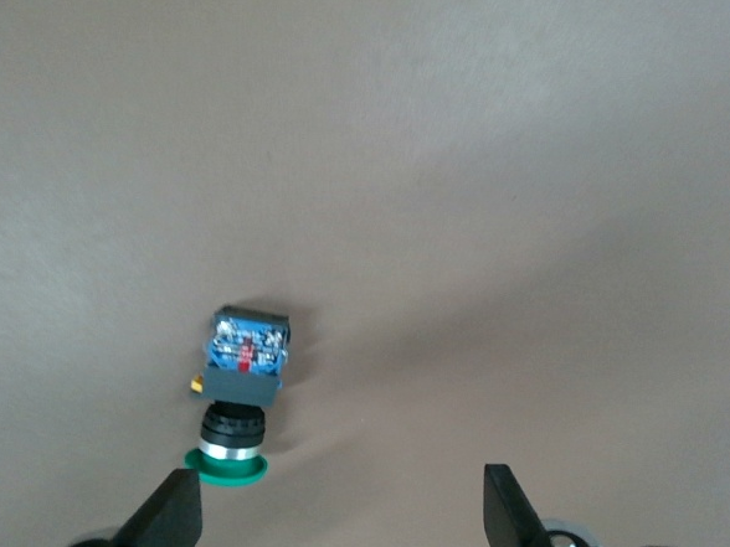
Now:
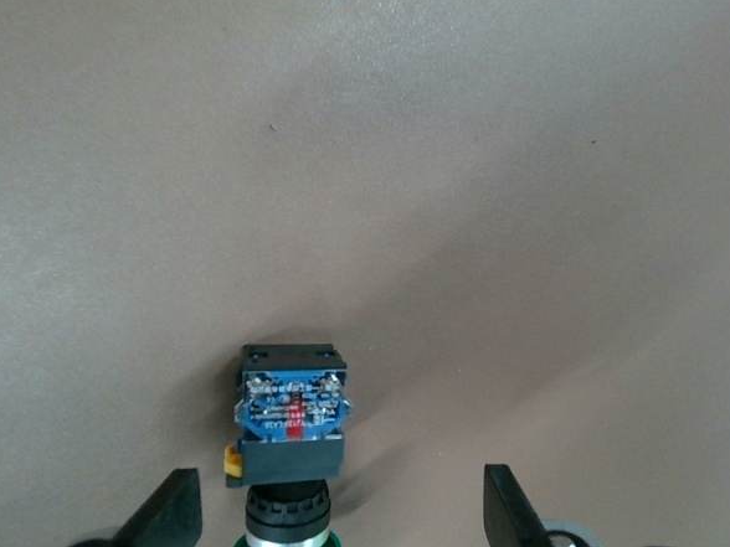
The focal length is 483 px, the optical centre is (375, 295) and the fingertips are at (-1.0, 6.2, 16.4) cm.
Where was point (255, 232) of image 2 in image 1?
[244, 224]
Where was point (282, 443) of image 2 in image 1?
[233, 373]
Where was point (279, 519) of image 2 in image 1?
[222, 428]
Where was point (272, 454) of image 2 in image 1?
[225, 379]
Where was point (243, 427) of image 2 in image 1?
[208, 355]
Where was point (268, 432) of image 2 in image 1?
[225, 362]
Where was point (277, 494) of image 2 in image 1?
[225, 412]
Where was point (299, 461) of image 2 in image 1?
[244, 389]
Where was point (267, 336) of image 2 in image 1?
[241, 300]
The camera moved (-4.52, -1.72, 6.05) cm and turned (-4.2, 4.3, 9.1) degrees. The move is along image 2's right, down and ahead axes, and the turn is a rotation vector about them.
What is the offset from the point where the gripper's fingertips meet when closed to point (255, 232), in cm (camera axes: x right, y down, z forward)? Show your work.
In image 1: (244, 224)
Lens distortion: small
Without the rotation = (244, 224) rotated by (4.2, -4.3, -9.1) degrees = (190, 211)
Parallax in x = 190 - 255 = -65 px
Pixels from centre = 190 - 375 = -185 px
Depth = (focal length * move right - pixels from centre * move ahead) / parallax = (483 * (-4.52) - (-185) * 6.05) / (-65) = (-2183.16 - (-1119.25)) / (-65) = -1063.91 / (-65) = 16.4 cm
Right of the camera = (x - centre x) * depth / focal length = (255 - 375) * 16.4 / 483 = -4.1 cm
Down from the camera = (y - centre y) * depth / focal length = (232 - 295) * 16.4 / 483 = -2.1 cm
Offset = (right, down, depth) - fingertips = (-4.1, -2.1, 16.4) - (-1.0, 6.2, 16.4) = (-3.1, -8.3, 0.0) cm
Would closing now pinch that exact spot? no
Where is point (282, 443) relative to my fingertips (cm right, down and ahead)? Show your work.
In image 1: (233, 373)
Lens distortion: small
Without the rotation = (233, 373) rotated by (4.2, -4.3, -9.1) degrees = (206, 363)
Parallax in y = 363 - 443 = -80 px
Pixels from centre = 363 - 295 = 68 px
Depth = (focal length * move down - pixels from centre * move ahead) / parallax = (483 * (-1.72) - 68 * 6.05) / (-80) = (-830.76 - 411.4) / (-80) = -1242.16 / (-80) = 15.5 cm
Right of the camera = (x - centre x) * depth / focal length = (282 - 375) * 15.5 / 483 = -3.0 cm
Down from the camera = (y - centre y) * depth / focal length = (443 - 295) * 15.5 / 483 = 4.7 cm
Offset = (right, down, depth) - fingertips = (-3.0, 4.7, 15.5) - (-1.0, 6.2, 16.4) = (-2.0, -1.5, -0.9) cm
Would closing now pinch that exact spot? maybe
